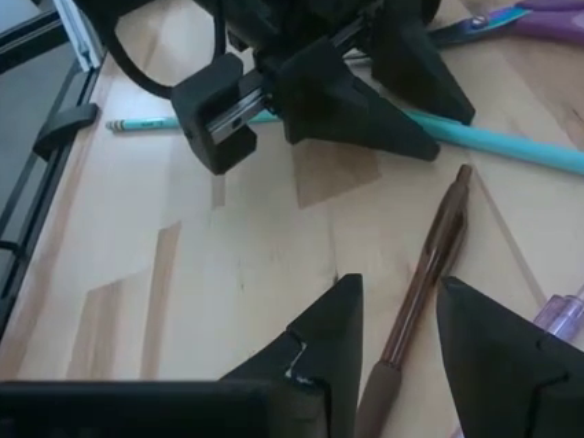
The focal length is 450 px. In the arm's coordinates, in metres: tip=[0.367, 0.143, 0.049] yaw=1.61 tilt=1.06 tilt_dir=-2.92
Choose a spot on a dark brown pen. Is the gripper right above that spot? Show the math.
Dark brown pen: pixel (439, 234)
Spot straight below the gripper: (447, 378)
Gap right in the image ~ 0.004 m
Gap up in the image ~ 0.059 m
Image right, in the arm's axes = (cos(yaw), sin(yaw)) = (cos(1.61), sin(1.61)) = (-0.039, 0.999)
Image up, in the arm's axes = (-sin(yaw), cos(yaw)) = (-0.999, -0.039)
Move = gap right * image right + gap up * image up = 0.004 * (-0.039, 0.999) + 0.059 * (-0.999, -0.039) = (-0.059, 0.002) m
Target = tip + move = (0.367, 0.143) + (-0.059, 0.002) = (0.308, 0.145) m
Length of the move = sqrt((-0.059)**2 + 0.002**2) = 0.059 m
Lined up (within 0.02 m)? 0.059 >= 0.02, so no
